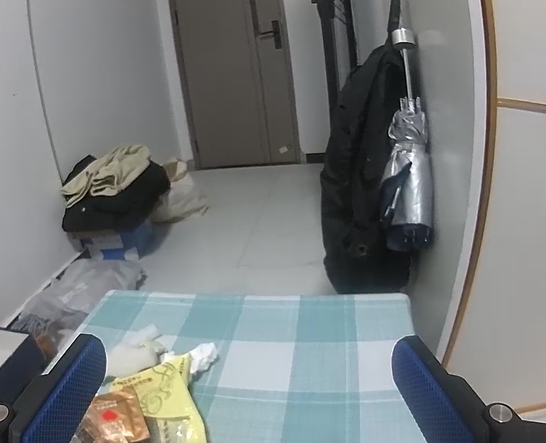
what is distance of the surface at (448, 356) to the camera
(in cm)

43.1 centimetres

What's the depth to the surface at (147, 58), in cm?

186.5 centimetres

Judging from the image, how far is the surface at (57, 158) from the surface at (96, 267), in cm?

52.2 centimetres

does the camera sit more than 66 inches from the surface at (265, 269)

no

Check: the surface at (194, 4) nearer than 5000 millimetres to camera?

yes

